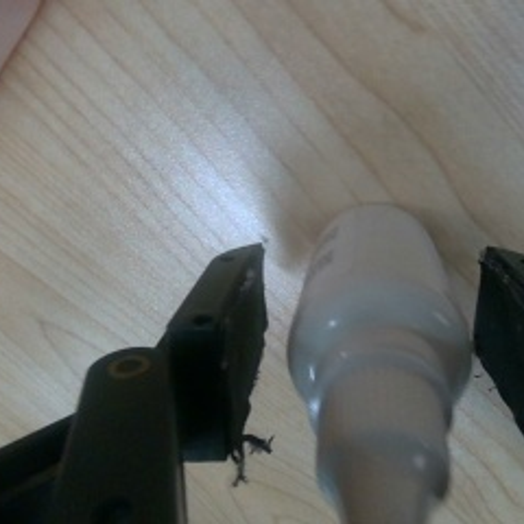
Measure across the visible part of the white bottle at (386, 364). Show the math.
Physical size ~ 2.8 cm
Edge pixels: (289, 364), (470, 364)
Size in the image = 470 - 289 = 181 px
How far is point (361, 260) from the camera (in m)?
0.077
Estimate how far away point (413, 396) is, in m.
0.061
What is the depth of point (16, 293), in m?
0.135
